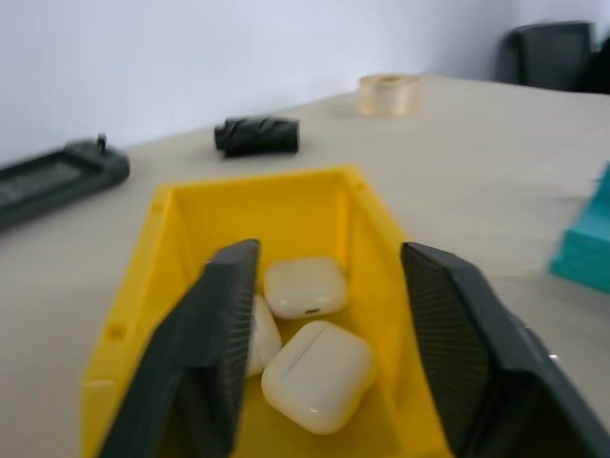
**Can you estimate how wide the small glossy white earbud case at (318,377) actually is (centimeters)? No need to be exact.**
5 centimeters

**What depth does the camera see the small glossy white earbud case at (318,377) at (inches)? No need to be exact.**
7 inches

